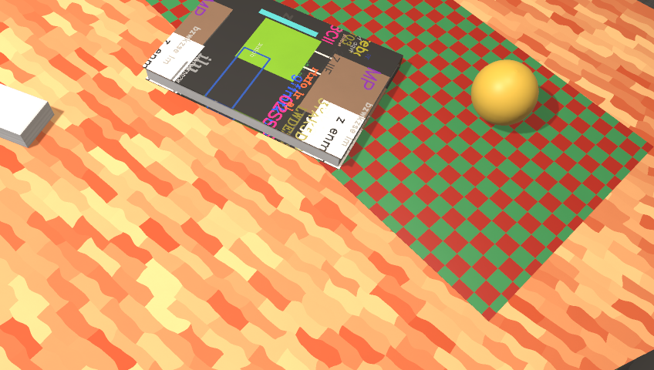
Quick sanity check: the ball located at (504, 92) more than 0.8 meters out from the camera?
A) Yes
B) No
B)
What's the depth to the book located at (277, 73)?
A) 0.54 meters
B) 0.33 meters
A)
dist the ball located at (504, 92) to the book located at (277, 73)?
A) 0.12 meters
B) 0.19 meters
B)
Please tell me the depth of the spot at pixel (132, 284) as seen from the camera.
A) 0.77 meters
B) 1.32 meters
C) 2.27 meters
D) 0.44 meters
D)
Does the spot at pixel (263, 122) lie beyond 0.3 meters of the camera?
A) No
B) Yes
B)
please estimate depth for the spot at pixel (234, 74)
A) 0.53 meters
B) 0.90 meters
A)
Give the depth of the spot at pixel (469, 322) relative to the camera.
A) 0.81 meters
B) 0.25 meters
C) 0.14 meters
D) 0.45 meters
D)
